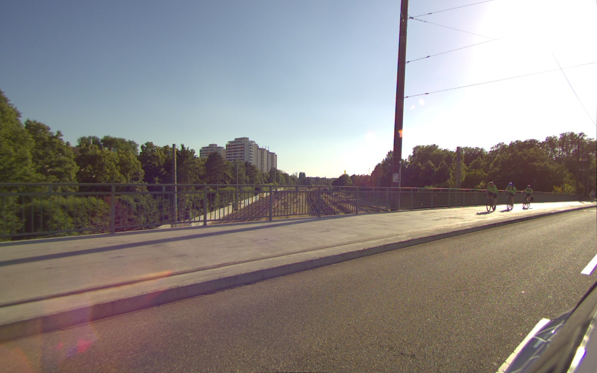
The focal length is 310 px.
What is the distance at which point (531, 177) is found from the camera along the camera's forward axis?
62945 mm

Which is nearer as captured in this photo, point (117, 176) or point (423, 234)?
point (423, 234)

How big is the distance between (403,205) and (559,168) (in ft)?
207

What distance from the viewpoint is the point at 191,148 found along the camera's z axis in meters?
59.7

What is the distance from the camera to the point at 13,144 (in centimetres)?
3336

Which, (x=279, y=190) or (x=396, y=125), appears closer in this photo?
(x=279, y=190)

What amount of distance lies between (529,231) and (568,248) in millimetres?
3042

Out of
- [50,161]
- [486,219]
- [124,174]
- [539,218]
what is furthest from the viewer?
[124,174]

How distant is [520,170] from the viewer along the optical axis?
63.1m

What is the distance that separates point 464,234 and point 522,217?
7.15m

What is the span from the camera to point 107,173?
54291mm

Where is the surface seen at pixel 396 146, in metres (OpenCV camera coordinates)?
(5.44, -1.88, 16.49)

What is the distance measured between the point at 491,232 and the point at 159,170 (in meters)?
72.0

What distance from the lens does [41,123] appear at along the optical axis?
41873 millimetres

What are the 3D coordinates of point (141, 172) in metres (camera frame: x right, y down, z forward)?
(-31.91, -2.01, 64.24)

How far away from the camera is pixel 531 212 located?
16.1 m

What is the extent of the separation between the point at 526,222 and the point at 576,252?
284 inches

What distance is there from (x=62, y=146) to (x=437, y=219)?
5108 centimetres

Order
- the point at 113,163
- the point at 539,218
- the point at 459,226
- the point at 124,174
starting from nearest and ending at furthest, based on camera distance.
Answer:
1. the point at 459,226
2. the point at 539,218
3. the point at 113,163
4. the point at 124,174

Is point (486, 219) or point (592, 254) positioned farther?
point (486, 219)

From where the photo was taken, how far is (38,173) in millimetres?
37930

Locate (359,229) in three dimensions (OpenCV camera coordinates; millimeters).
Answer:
(1861, 1281, 8819)

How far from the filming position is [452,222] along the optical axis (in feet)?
37.2
